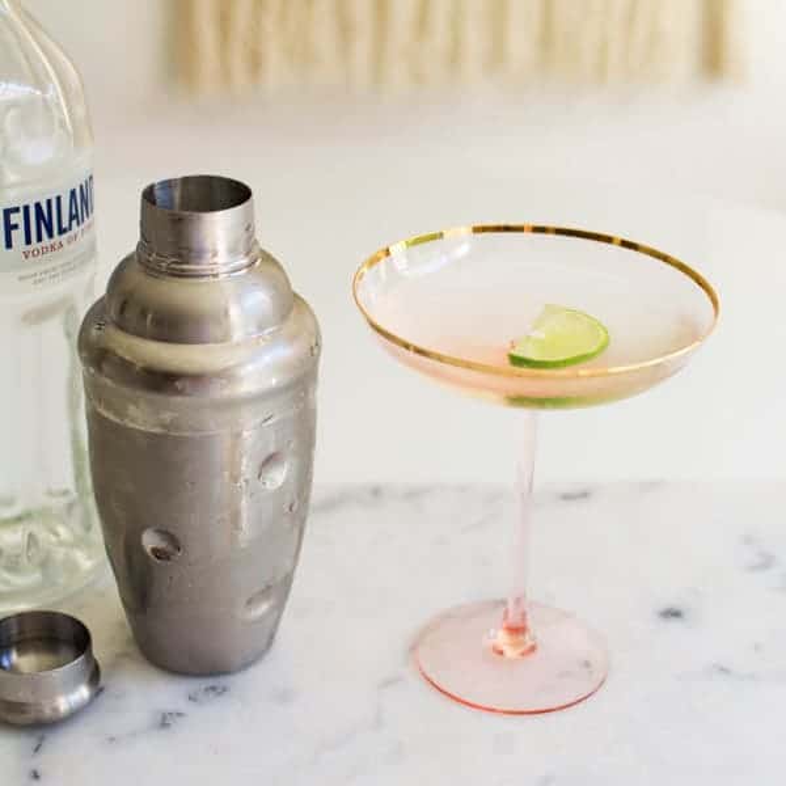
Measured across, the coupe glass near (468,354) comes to 103 mm.
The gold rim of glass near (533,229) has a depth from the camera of 826 mm.
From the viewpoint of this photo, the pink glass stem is 799 mm away.
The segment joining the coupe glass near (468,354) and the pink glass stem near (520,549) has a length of 78 mm.
